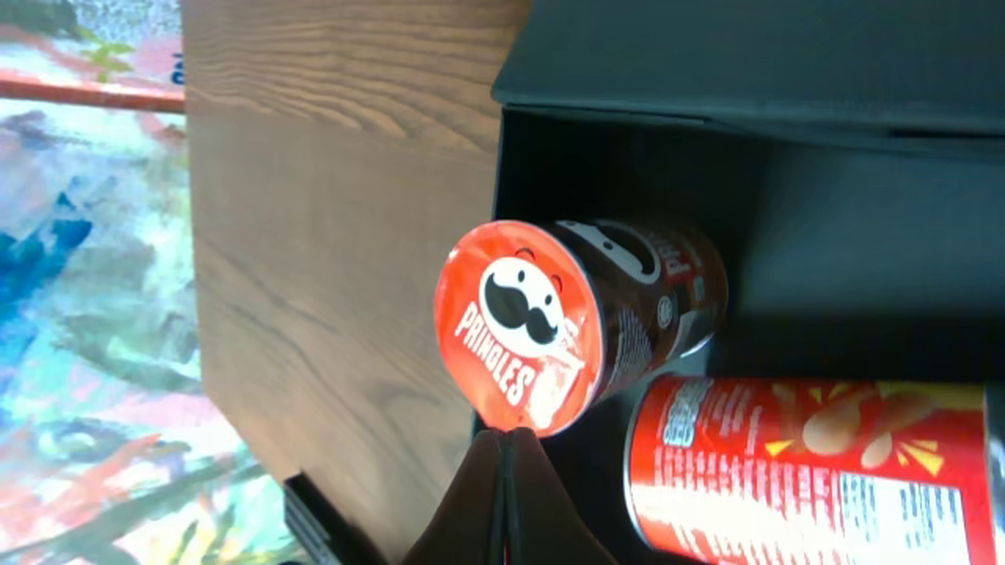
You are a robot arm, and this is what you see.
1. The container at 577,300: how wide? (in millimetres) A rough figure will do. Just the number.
59
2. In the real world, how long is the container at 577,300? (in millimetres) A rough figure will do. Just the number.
112
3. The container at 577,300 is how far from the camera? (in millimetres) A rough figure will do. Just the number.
148
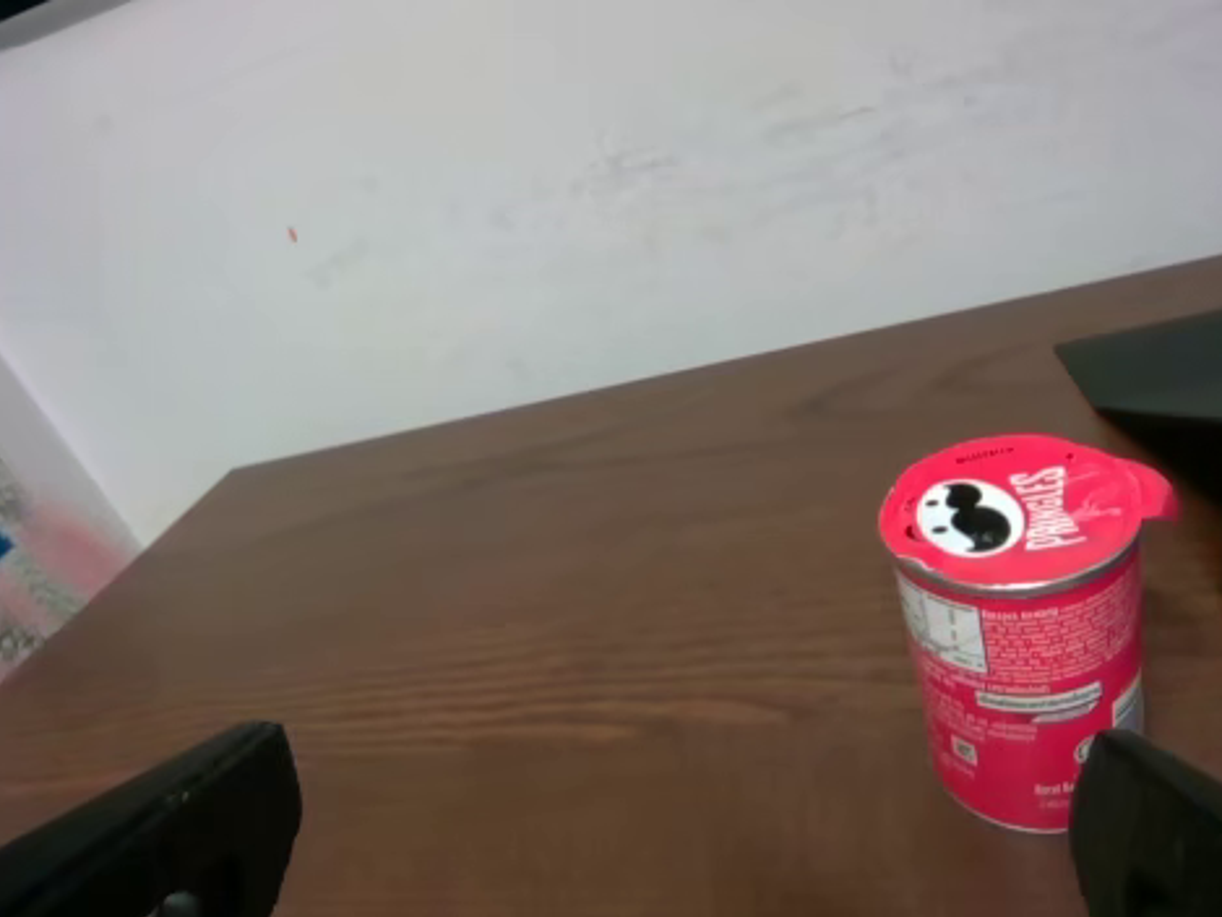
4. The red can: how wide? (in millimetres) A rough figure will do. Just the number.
64
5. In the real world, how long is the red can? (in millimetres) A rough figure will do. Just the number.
119
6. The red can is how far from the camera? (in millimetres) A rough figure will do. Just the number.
236
